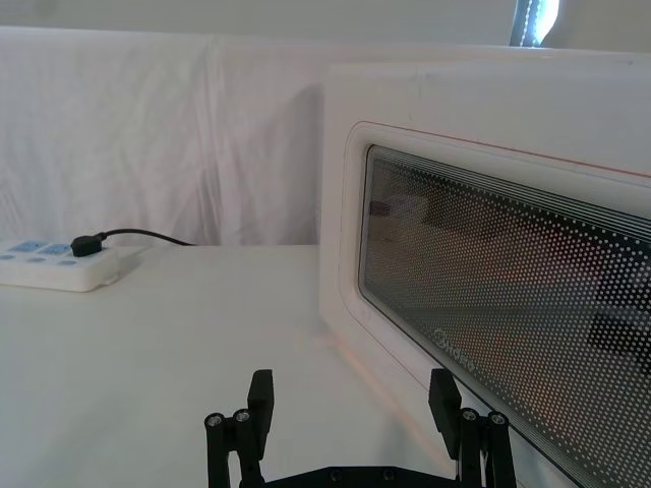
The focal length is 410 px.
**Would the power strip at <57, 265> be more than 20 centimetres from the camera in this shot?**
Yes.

**Tell me the distance between the camera and the point at <448, 164>. Answer in centimeters.**
22.5

**Camera-to-point at <22, 230> range, in centimeters?**
64.1

**Please compute the straight-line distance between the power strip at <57, 265> and the point at <22, 230>. Answer in centimeters.**
25.8

